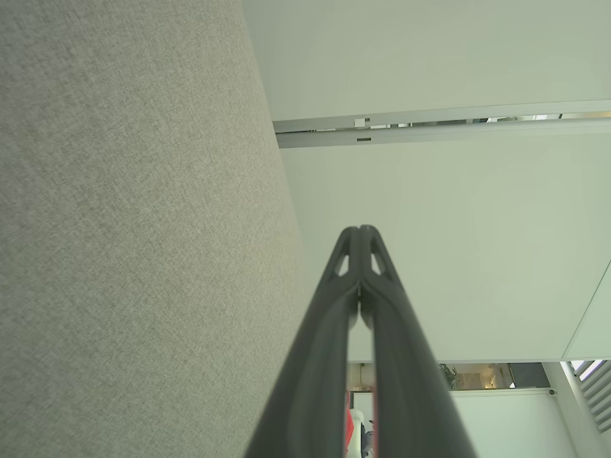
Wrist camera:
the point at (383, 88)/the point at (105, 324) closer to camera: the point at (105, 324)
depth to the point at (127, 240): 19.0 centimetres
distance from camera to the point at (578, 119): 57.3 centimetres
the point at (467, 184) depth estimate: 74.1 centimetres
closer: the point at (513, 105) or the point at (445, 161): the point at (513, 105)
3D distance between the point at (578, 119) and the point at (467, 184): 26.6 centimetres
